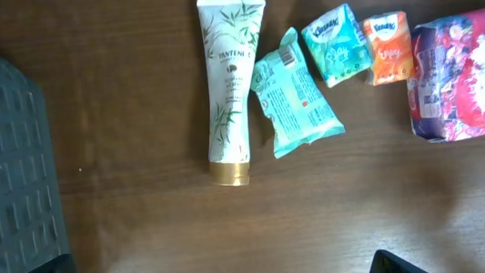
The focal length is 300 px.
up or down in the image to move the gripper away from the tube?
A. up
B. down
B

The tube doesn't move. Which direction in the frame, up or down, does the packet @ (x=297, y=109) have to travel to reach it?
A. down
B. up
B

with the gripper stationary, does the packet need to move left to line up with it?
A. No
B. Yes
B

